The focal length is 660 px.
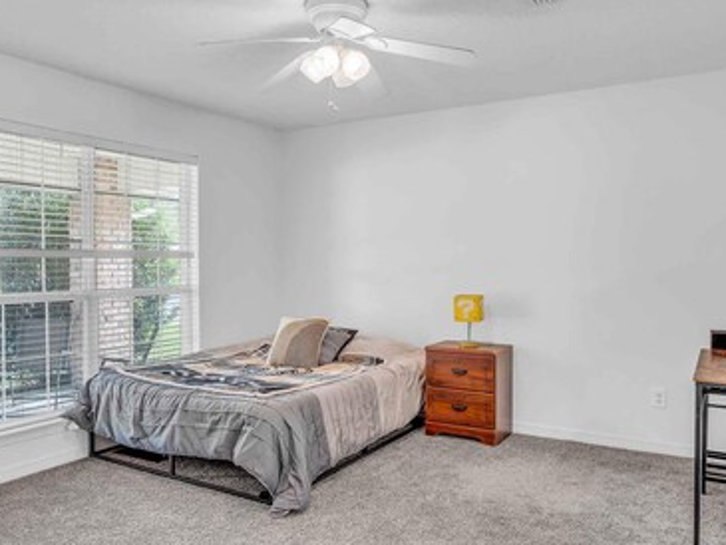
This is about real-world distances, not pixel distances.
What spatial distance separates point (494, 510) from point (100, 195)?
3179mm

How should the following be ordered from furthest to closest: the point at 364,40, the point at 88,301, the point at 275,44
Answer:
1. the point at 88,301
2. the point at 275,44
3. the point at 364,40

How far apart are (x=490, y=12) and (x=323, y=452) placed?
244 centimetres

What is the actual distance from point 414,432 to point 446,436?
0.83 ft

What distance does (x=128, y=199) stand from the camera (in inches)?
181

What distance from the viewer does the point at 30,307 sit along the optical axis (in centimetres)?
395

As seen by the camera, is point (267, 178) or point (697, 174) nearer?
point (697, 174)

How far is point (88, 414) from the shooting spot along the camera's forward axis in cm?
408

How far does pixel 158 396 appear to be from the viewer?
12.3 feet

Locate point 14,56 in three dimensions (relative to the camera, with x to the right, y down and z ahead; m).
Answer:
(-2.05, -1.27, 3.79)

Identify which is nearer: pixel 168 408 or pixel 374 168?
pixel 168 408

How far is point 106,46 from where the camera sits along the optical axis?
3619 mm

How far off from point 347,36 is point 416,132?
2.39 meters

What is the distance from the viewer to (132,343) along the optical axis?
4635 millimetres

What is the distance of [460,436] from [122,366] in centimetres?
237

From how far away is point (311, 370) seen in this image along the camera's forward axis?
177 inches

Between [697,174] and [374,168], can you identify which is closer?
[697,174]

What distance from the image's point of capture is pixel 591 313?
4.62m

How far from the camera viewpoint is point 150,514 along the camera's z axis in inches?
129

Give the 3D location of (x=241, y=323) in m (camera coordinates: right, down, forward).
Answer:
(-1.04, 0.43, 5.55)

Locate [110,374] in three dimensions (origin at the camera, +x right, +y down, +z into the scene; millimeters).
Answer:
(-1591, 644, 4062)

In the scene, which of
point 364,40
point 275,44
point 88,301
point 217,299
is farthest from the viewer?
point 217,299

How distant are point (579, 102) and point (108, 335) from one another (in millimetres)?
3642
